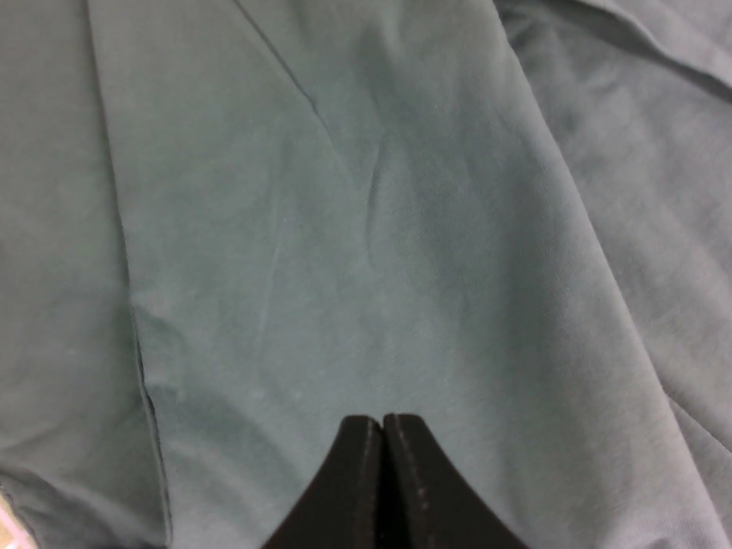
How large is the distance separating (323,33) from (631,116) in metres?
0.114

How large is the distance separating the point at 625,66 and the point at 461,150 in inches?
2.57

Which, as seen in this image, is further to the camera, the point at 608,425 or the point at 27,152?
the point at 27,152

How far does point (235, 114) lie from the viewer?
0.252 metres

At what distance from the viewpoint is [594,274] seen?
0.229 metres

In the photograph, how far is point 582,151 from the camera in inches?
9.48

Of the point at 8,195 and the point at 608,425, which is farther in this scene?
the point at 8,195

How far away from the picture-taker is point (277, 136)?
249mm

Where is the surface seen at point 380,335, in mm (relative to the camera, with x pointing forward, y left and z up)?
(230, -5, -20)

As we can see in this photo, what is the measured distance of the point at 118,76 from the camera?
0.846 feet

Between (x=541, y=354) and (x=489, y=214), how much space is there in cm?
5.0

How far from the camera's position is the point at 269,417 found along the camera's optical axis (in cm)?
22.5

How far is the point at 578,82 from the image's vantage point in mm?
247

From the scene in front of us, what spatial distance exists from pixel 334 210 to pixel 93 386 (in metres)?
0.101

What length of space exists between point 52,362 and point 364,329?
107mm

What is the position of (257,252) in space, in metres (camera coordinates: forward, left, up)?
(0.239, 0.038, 0.008)

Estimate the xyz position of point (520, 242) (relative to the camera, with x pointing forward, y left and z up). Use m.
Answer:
(0.233, -0.052, 0.011)

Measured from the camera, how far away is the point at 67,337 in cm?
23.6

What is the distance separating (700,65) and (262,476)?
20.5 cm

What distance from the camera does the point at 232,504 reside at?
219 millimetres
